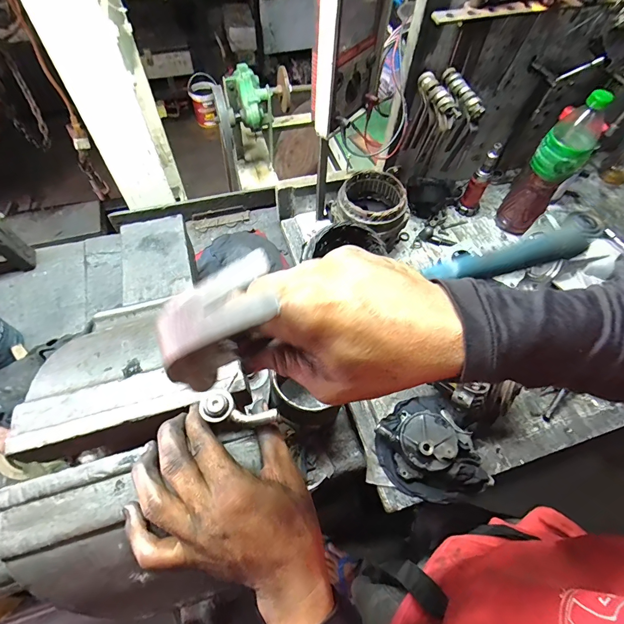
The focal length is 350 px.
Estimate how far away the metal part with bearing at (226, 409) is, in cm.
29.1
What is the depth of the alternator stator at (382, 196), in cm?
65.8
